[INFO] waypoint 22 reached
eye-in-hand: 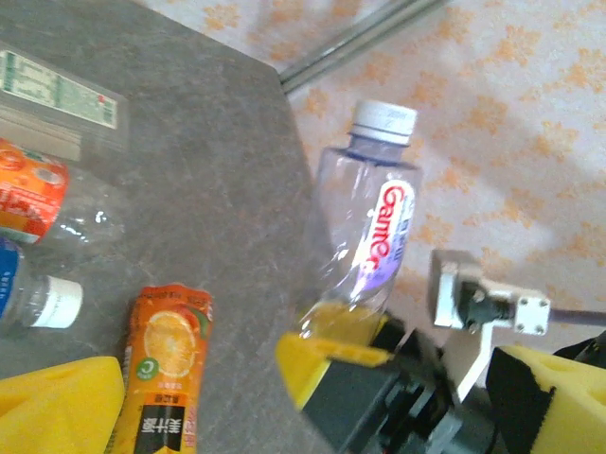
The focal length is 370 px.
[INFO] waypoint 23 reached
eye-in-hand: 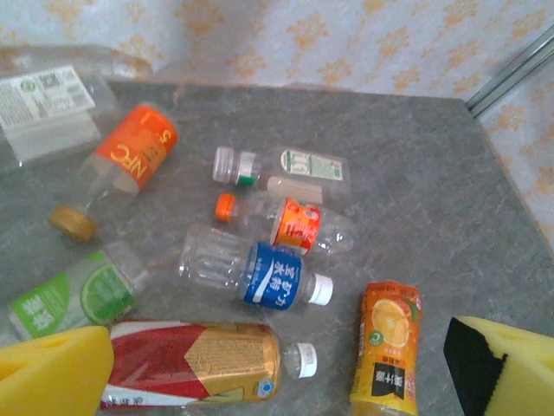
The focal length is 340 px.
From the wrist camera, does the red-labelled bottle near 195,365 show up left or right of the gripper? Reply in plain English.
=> Left.
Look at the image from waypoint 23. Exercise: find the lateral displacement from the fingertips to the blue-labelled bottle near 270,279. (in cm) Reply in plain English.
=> 0.6 cm to the left, more or less.
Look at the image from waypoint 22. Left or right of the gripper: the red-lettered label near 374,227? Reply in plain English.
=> Right, judging by the image.
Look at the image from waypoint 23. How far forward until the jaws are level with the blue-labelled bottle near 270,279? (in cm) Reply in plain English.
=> The blue-labelled bottle near 270,279 is 19.0 cm ahead.
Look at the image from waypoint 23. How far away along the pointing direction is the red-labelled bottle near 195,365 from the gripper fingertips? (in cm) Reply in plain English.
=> Looks like 11.6 cm.
